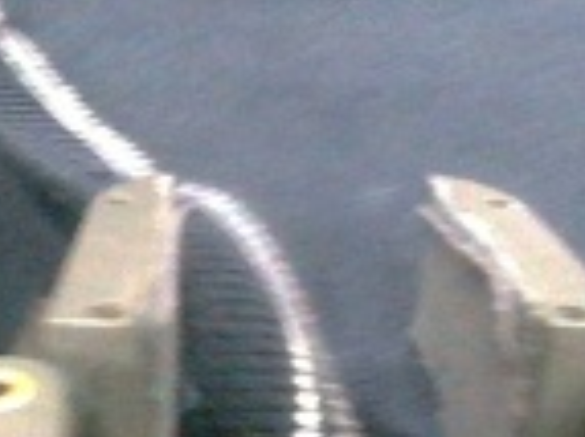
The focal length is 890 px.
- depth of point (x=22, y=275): 16.6 cm
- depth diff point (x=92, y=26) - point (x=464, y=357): 9.4 cm
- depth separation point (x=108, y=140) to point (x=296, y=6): 3.2 cm
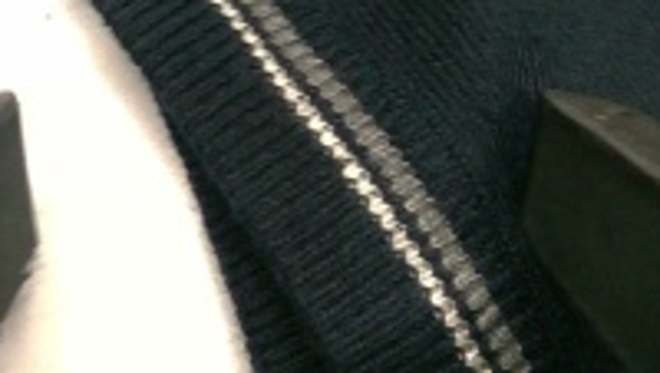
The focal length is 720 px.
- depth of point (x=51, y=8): 11.1 cm
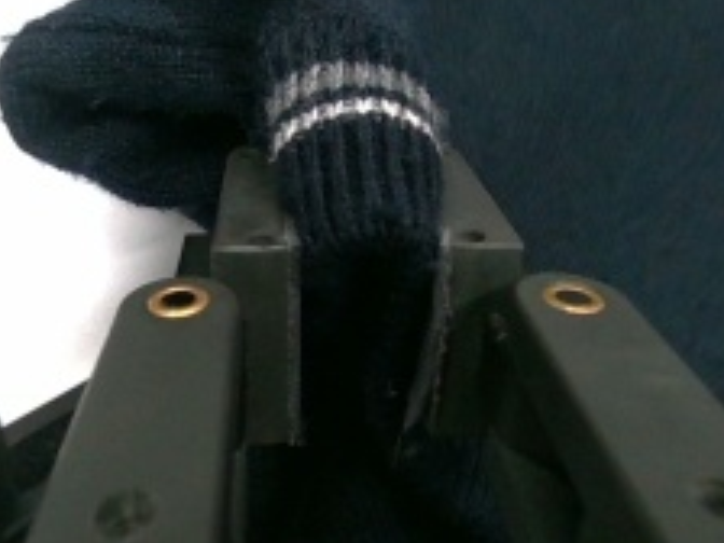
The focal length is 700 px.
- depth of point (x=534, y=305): 7.8 cm
